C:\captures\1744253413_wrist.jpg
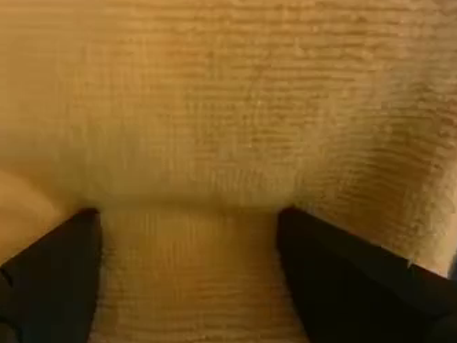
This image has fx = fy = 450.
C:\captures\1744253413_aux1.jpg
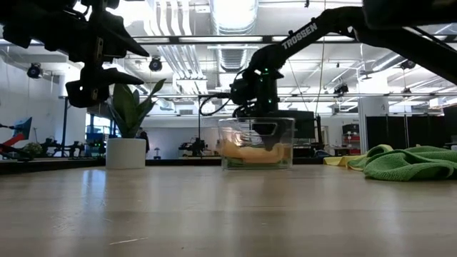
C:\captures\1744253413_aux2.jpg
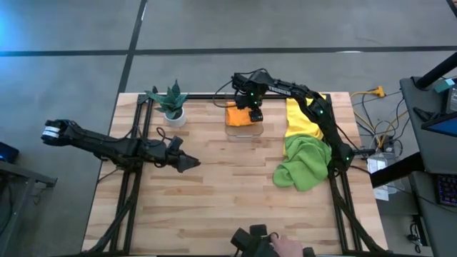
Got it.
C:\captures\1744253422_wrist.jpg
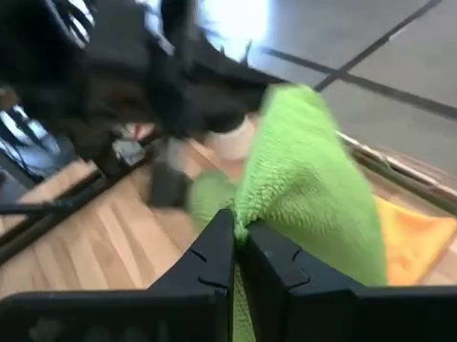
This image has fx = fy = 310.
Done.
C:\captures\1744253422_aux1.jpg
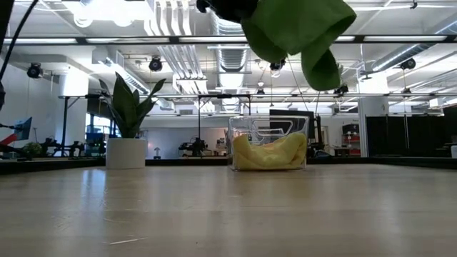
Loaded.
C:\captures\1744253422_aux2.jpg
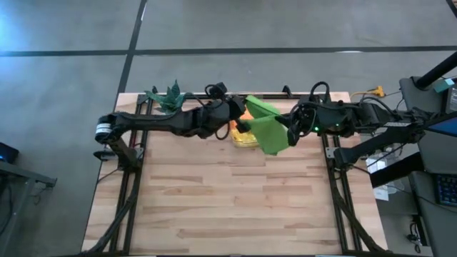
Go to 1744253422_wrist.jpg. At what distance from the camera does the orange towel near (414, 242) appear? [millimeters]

411

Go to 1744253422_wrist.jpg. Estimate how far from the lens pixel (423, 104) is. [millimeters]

1816

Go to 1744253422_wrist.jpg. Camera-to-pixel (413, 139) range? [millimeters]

1678

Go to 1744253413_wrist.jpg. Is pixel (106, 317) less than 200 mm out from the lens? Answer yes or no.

Yes

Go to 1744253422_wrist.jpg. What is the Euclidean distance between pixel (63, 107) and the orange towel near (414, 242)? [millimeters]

433

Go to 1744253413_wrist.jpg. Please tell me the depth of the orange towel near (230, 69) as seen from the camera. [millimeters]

95

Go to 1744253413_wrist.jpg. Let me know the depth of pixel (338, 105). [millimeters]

100

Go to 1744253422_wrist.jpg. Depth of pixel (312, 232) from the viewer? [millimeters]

115

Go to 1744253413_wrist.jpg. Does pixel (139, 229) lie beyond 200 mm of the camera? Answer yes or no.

No

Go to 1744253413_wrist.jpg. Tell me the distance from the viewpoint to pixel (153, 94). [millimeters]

95

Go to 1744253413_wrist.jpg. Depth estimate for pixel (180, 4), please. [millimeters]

90

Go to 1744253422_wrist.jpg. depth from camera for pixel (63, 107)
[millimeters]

215

